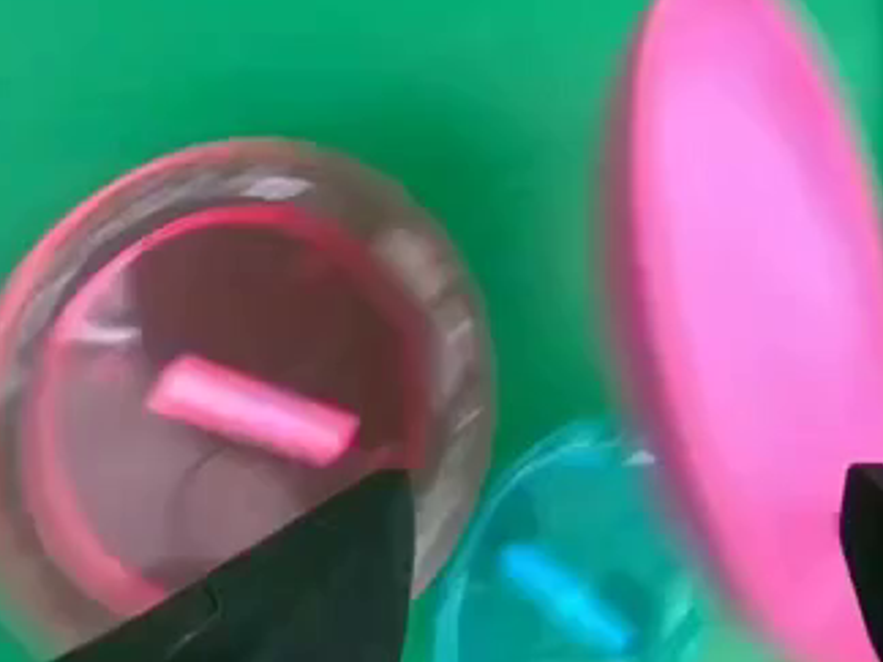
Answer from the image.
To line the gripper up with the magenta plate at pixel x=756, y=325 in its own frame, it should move 2.0 inches to the right and 0.9 inches down.
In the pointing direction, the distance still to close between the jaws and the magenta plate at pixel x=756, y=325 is 5.9 inches.
